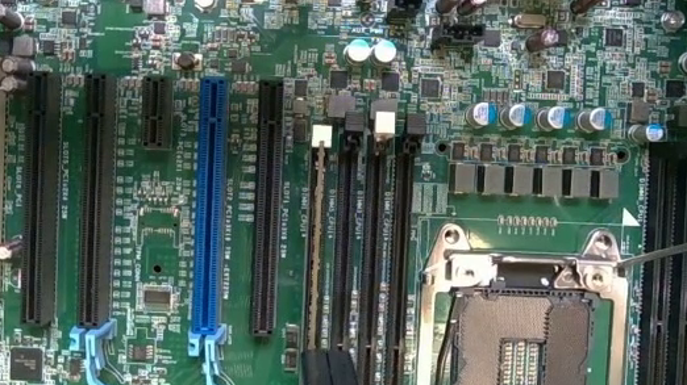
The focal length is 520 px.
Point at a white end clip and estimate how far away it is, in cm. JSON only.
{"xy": [321, 134], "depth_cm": 17.0}
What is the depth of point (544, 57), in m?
0.190
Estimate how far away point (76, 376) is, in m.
0.191
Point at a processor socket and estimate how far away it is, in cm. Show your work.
Location: (524, 348)
Edges: (419, 339), (625, 346)
Size in the image = √((625 - 419)² + (346 - 339)²) = 206 px
Physical size ≈ 7.7 cm
Distance = focal length · physical size / size in the image = 520 · 7.7 / 206 = 19.4 cm
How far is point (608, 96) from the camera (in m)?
0.190
